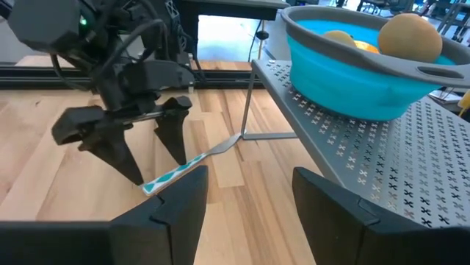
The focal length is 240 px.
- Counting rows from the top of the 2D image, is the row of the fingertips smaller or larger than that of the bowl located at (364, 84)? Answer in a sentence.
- The row number is larger for the fingertips.
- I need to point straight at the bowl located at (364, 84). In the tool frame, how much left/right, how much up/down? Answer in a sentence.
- Move the gripper 110 mm to the right and 22 mm up.
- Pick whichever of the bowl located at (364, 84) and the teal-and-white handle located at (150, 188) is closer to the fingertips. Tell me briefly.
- My pick is the bowl.
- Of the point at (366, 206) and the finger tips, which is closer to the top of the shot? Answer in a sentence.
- The finger tips are nearer the top of the shot than the point at (366, 206).
